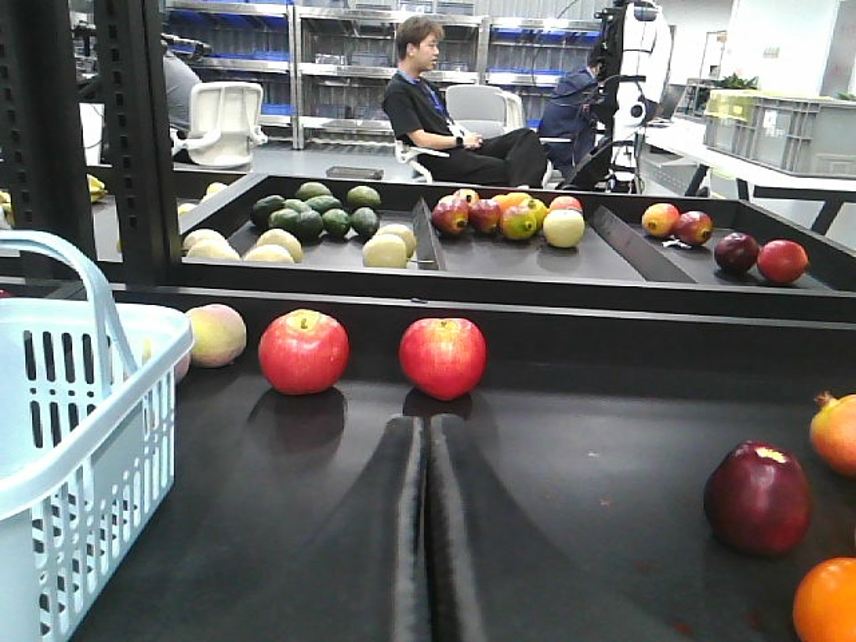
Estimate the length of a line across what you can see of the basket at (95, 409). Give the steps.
True size: about 21.7 cm
Edges: (95, 266), (95, 598)
Apparent size = 598 - 266 = 332 px
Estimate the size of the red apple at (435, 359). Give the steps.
True size: about 9.6 cm
Edges: (400, 359), (486, 359)
Apparent size = 486 - 400 = 86 px
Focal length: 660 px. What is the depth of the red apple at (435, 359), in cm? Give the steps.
Distance from the camera = focal length * true size / apparent size = 660 * 9.6 / 86 = 73.7 cm
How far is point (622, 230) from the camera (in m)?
1.390
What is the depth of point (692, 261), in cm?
131.7
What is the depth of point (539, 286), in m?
0.936
